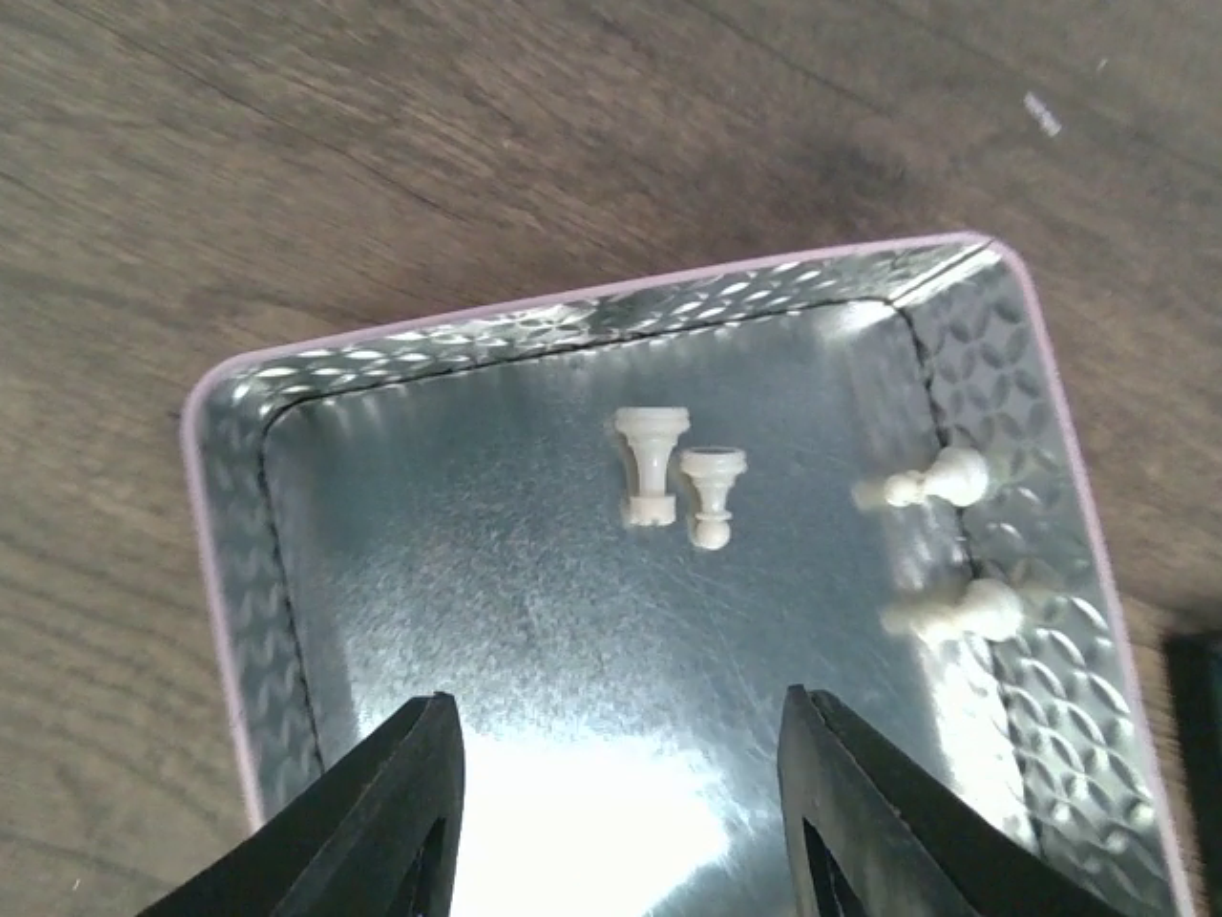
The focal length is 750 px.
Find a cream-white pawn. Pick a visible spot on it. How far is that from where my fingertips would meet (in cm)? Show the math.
Where the fingertips would meet: pixel (623, 737), depth ≈ 9.5 cm
Cream-white pawn: pixel (715, 467), depth ≈ 18.6 cm
Ahead = object depth − fingertip depth = 18.6 − 9.5 = 9.1 cm
Right of the fingertips ≈ 2.3 cm
Down from the fingertips ≈ -3.4 cm
Distance = √(ahead² + right² + down²) = √(9.1² + 2.3² + (-3.4)²) = 10.0 cm
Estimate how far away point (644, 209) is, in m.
0.199
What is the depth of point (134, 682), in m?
0.168
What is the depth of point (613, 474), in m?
0.188
